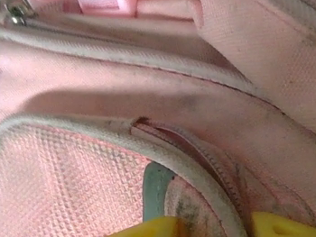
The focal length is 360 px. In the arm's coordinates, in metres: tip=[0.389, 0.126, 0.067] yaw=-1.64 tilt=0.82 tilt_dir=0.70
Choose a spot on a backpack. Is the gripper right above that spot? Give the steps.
Backpack: pixel (277, 62)
Going straight down, the gripper lands at: (212, 233)
Error right in the picture ≈ 0.016 m
Error up in the picture ≈ 0.044 m
Picture right, in the arm's axes = (cos(yaw), sin(yaw)) = (cos(-1.64), sin(-1.64)) = (-0.069, -0.998)
Picture up, in the arm's axes = (-sin(yaw), cos(yaw)) = (0.998, -0.069)
Move = error right * picture right + error up * picture up = 0.016 * (-0.069, -0.998) + 0.044 * (0.998, -0.069) = (0.043, -0.019) m
Goal = tip + move = (0.389, 0.126) + (0.043, -0.019) = (0.432, 0.107) m
Distance to move = sqrt(0.043^2 + (-0.019)^2) = 0.047 m
Lined up (within 0.02 m)? 0.047 >= 0.02, so no
